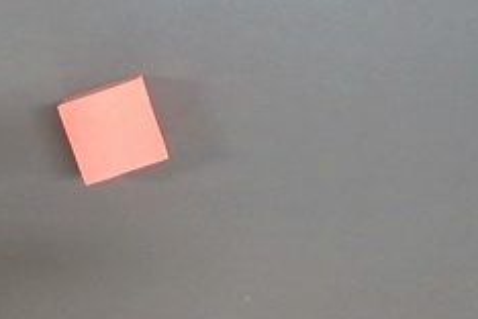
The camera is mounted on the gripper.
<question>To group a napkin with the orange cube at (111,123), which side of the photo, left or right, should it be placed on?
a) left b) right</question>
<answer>a</answer>
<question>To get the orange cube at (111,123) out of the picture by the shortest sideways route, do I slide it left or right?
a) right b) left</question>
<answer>b</answer>
